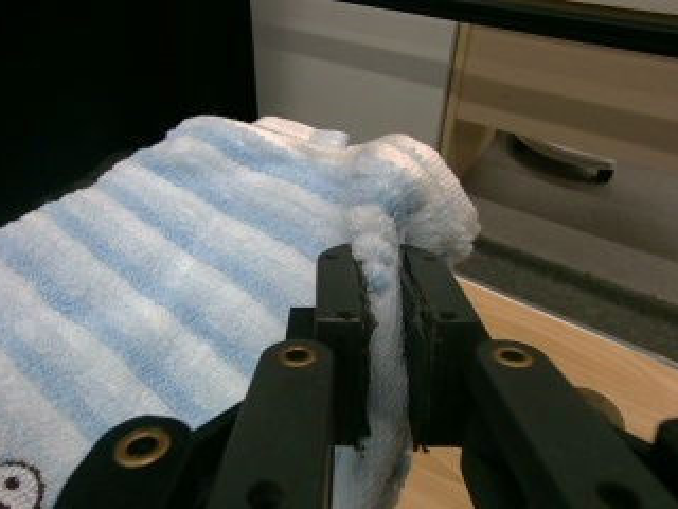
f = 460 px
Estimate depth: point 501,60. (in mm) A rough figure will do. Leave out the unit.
1211
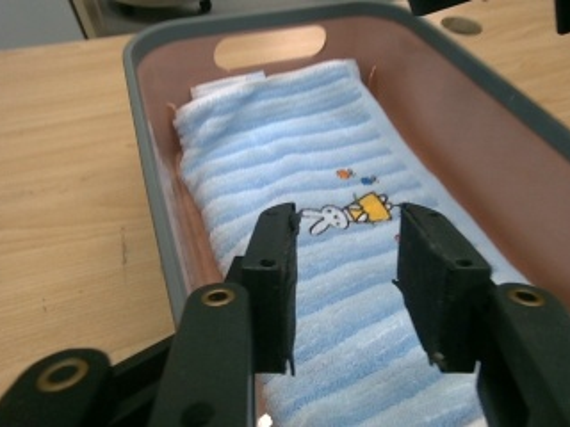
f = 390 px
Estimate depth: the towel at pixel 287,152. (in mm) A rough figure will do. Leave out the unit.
265
